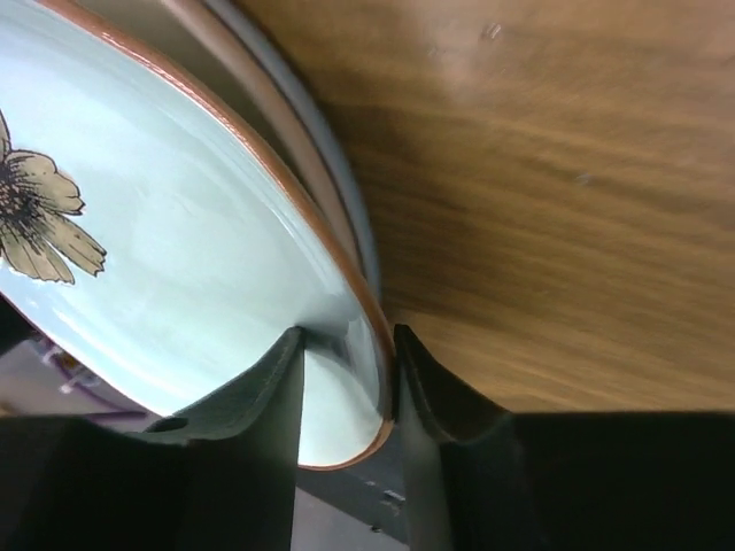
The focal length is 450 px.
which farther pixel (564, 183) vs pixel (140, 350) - pixel (140, 350)
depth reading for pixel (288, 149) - 11 centimeters
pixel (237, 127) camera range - 10 centimeters
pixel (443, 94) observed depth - 11 centimeters
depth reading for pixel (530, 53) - 9 centimeters
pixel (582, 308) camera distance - 13 centimeters
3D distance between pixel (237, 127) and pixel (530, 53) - 6 centimeters
